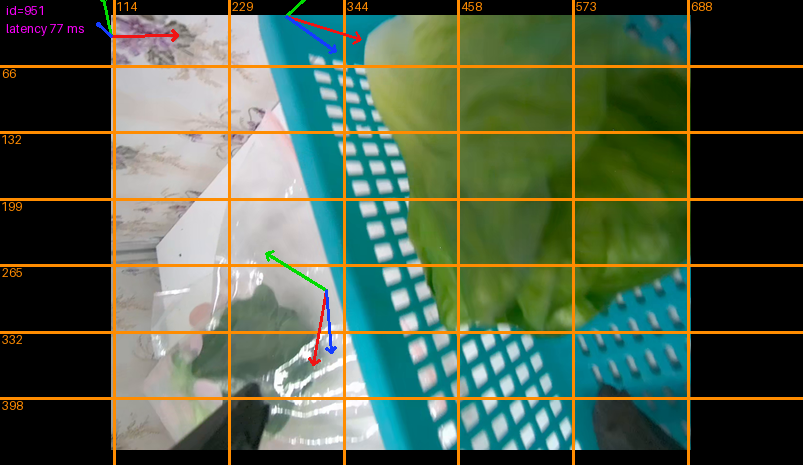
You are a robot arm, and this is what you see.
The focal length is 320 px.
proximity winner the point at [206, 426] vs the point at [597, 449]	the point at [206, 426]
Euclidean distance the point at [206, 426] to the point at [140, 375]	76 centimeters
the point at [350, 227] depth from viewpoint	15 centimeters
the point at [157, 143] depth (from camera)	45 centimeters
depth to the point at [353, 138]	17 centimeters
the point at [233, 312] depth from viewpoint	29 centimeters
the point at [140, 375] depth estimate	66 centimeters
